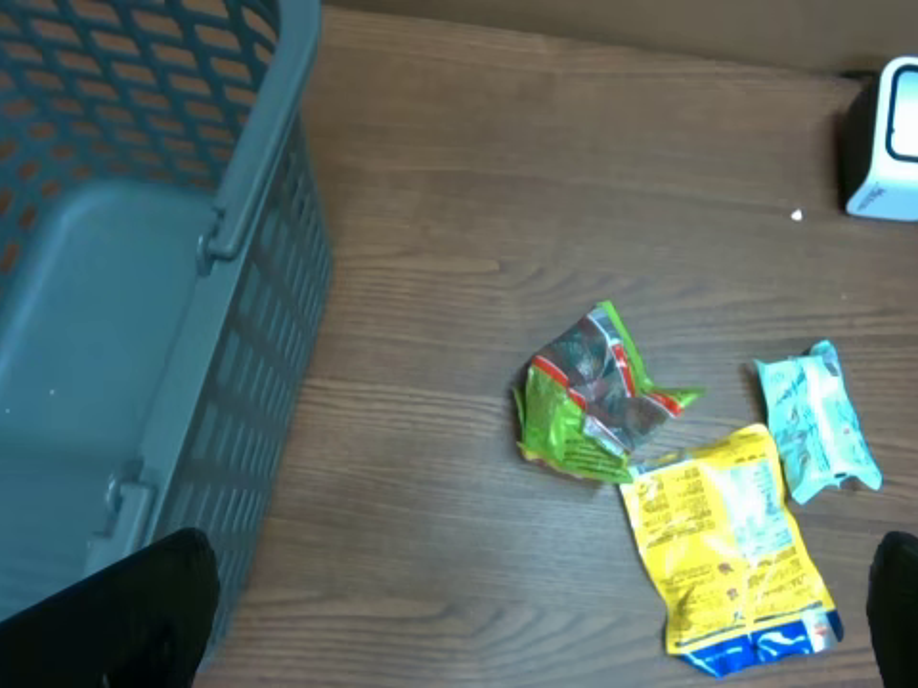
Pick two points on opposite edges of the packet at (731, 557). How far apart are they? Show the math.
Real size ≈ 12.5 cm
Endpoints: (654, 585), (798, 534)
Size in the image = √((798 − 654)² + (585 − 534)²) = 153 px
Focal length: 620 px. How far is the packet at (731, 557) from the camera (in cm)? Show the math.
Depth = focal length × real size / size in the image = 620 × 12.5 / 153 = 50.7 cm
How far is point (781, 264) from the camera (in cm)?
57.8
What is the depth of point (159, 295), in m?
0.49
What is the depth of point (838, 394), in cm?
51.1
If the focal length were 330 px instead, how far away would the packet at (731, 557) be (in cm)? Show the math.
Depth = focal length × real size / size in the image = 330 × 12.5 / 153 = 27.0 cm
